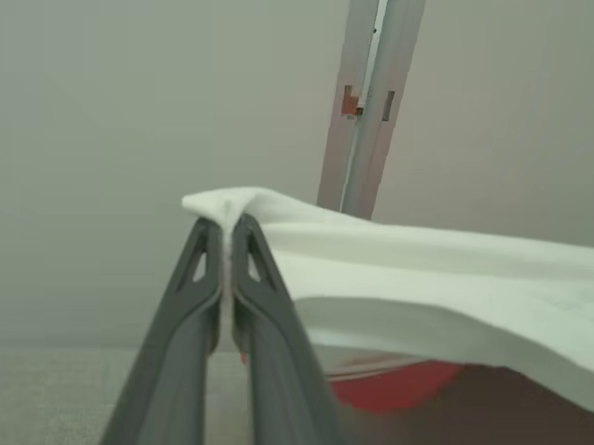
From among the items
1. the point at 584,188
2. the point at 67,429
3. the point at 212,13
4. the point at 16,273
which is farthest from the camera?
the point at 584,188

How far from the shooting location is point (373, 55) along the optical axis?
473mm

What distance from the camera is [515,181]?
1.858 feet

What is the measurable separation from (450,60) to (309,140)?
0.17 m

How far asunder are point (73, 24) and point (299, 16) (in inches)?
9.28

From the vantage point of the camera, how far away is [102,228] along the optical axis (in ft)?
1.67

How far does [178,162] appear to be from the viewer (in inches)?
19.19

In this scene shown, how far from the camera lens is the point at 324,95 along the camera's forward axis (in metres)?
0.48

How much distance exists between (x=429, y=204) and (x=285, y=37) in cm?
26.8

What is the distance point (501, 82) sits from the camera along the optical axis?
20.00 inches

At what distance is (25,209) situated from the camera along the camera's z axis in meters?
0.48

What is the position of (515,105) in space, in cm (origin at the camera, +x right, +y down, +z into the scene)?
(24.2, -13.3, 52.3)

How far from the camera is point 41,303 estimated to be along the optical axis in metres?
0.54

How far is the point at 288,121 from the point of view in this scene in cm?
48.9

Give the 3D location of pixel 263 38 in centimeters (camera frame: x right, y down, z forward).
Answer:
(-3.4, -19.5, 44.3)

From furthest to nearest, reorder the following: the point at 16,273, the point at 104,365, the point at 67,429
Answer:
the point at 16,273 > the point at 104,365 > the point at 67,429

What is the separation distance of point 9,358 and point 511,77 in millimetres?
552

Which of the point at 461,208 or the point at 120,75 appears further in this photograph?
the point at 461,208

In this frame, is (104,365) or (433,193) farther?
(433,193)

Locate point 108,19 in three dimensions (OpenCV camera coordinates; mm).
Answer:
(-192, -212, 405)

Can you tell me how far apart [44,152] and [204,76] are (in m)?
0.21

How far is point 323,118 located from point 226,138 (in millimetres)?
112

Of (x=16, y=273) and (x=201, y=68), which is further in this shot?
(x=16, y=273)
